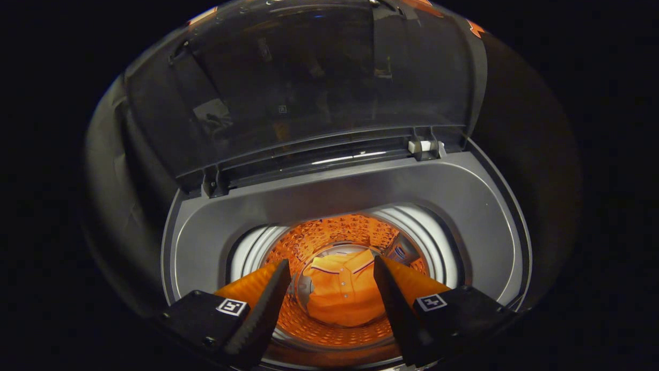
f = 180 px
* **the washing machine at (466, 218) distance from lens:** 12.7 centimetres.
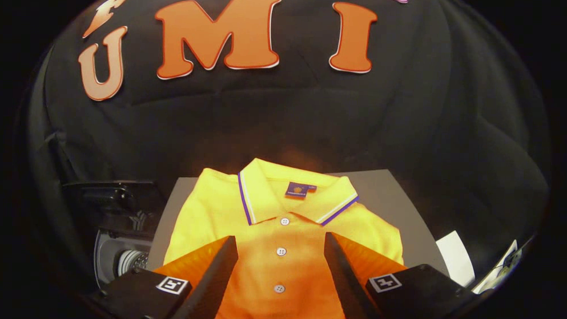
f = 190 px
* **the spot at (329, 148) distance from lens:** 73.4 centimetres.
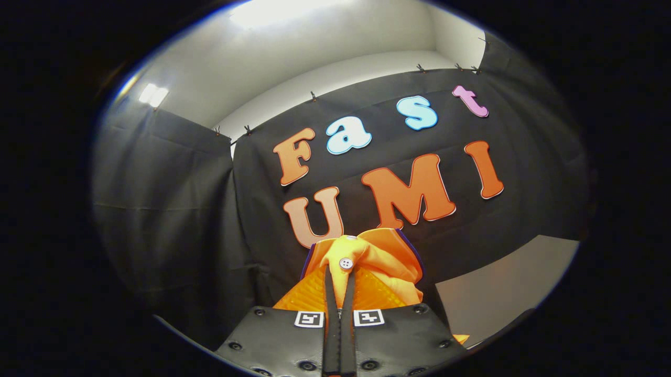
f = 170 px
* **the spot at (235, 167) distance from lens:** 115.6 centimetres.
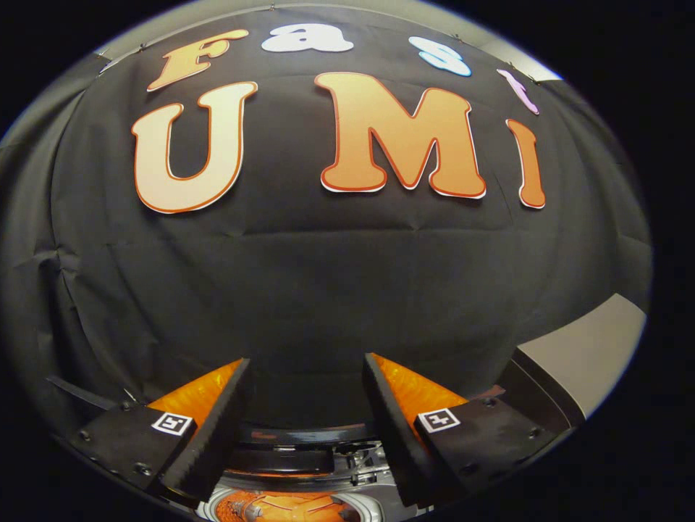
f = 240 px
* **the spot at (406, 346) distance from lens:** 51.2 centimetres.
